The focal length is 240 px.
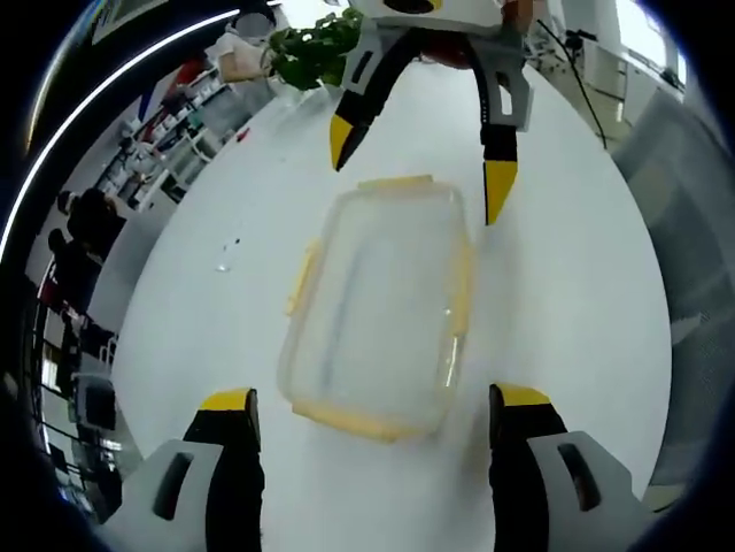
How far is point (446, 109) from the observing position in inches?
13.96

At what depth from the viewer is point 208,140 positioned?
6.687 feet

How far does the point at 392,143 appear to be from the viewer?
341 mm

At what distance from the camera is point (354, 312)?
0.734 feet

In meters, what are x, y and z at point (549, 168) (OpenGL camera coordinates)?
(0.224, 0.137, -0.228)

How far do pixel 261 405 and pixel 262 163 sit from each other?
0.498 m

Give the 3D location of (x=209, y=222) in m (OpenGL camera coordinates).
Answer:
(-0.361, 0.118, -0.440)

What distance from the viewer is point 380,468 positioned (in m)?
0.149

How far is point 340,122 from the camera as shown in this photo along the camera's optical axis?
15.8 centimetres

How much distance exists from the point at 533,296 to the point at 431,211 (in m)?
0.137

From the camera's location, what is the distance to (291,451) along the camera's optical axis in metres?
0.174

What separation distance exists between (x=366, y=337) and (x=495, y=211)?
0.475ft

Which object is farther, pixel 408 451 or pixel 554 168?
pixel 554 168

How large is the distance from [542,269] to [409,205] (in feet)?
0.517

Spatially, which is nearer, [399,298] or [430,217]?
[399,298]

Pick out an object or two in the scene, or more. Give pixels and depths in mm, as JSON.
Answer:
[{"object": "container", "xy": [379, 305], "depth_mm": 219}, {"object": "white table", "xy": [573, 288], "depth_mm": 163}]

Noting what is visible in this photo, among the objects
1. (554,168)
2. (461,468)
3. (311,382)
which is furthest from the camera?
(554,168)

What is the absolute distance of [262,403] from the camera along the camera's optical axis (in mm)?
207
